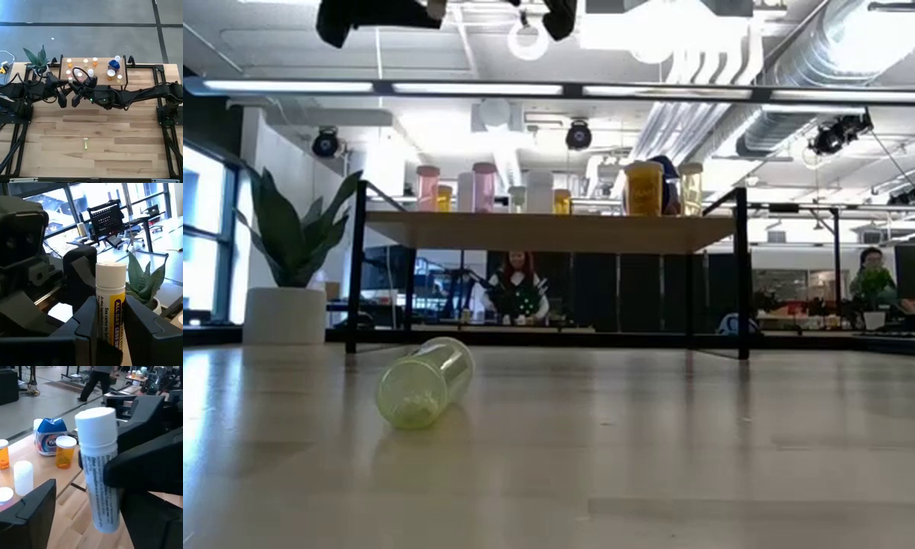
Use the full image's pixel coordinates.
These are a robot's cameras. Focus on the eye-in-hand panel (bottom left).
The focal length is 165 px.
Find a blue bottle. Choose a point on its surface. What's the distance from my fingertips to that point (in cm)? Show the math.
Where the fingertips would meet: at (90, 487), depth ~ 11.0 cm
Blue bottle: at (48, 436), depth ~ 37.9 cm
Forward = object depth - fingertip depth = 37.9 - 11.0 = 26.9 cm
Right of the fingertips ~ -6.9 cm
Down from the fingertips ~ -7.1 cm
Distance = sqrt(forward**2 + right**2 + down**2) = sqrt(26.9**2 + (-6.9)**2 + (-7.1)**2) = 28.7 cm
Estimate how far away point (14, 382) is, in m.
3.150
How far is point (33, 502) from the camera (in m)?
0.072
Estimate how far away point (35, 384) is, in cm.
412.2
